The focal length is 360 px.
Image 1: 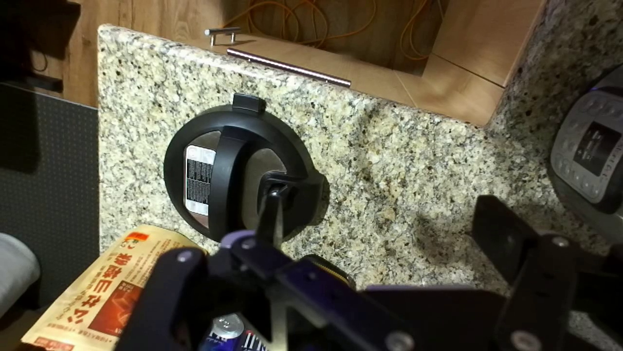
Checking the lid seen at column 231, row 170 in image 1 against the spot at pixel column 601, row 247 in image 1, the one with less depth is the lid seen at column 231, row 170 in image 1.
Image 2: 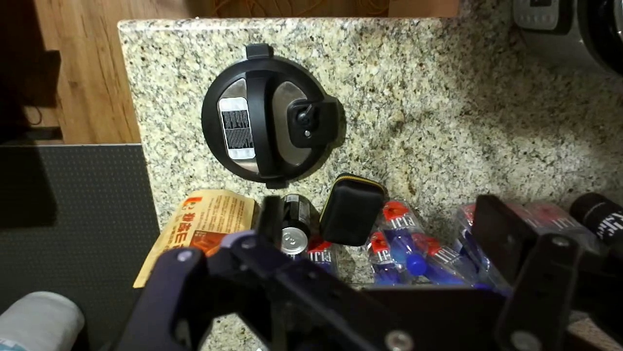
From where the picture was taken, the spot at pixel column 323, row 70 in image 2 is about 61.0 cm away.
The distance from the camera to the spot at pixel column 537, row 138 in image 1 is 48.0 cm.
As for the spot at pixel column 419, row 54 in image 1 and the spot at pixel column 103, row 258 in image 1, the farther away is the spot at pixel column 419, row 54 in image 1.
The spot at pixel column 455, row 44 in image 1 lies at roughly 87.2 cm from the camera.
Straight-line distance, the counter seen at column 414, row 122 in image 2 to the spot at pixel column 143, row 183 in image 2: 136.2 cm.
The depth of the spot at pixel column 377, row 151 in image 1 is 51.5 cm.
